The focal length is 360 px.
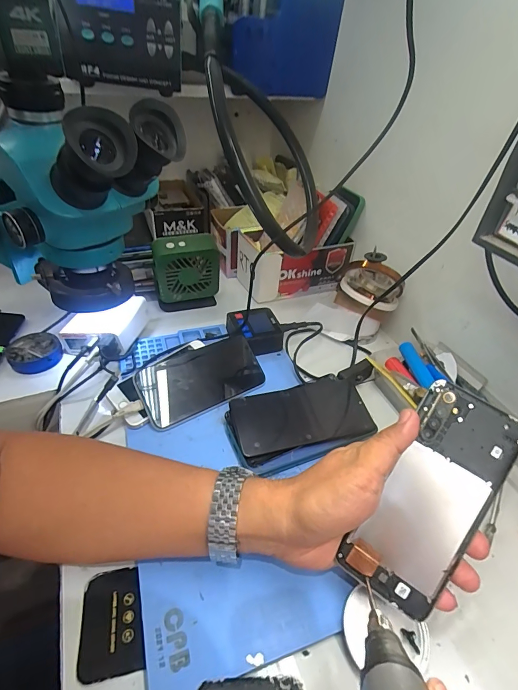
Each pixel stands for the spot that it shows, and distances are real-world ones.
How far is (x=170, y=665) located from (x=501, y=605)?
0.886ft

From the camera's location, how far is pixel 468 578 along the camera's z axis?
9.75 inches

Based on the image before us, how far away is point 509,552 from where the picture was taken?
0.335 metres

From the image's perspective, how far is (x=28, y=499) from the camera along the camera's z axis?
273 mm

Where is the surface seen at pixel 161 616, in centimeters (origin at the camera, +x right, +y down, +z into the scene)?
(-7.3, 20.4, 27.2)

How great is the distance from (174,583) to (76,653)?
75 mm

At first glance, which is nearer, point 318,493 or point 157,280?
point 318,493

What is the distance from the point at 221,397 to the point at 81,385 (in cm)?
17.0

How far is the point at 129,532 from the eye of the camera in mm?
270

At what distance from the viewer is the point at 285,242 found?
41.8 cm

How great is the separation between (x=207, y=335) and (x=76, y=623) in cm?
33.7

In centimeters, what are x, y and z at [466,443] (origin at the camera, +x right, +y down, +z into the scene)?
(15.3, 7.2, 26.7)

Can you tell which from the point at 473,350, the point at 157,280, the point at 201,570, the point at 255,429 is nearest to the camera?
the point at 201,570

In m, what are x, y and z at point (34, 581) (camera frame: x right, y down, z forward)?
(-0.587, 0.618, 0.945)

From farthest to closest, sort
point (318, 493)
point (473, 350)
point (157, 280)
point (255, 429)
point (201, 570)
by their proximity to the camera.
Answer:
point (157, 280), point (473, 350), point (255, 429), point (201, 570), point (318, 493)

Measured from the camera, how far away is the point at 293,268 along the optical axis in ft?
1.927

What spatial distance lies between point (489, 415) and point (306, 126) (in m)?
0.608

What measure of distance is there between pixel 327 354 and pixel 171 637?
0.368 metres

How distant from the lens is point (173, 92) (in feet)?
1.616

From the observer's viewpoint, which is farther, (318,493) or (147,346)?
(147,346)

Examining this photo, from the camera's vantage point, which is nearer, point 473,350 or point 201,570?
point 201,570

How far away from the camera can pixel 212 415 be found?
415mm

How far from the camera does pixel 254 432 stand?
38.7 cm
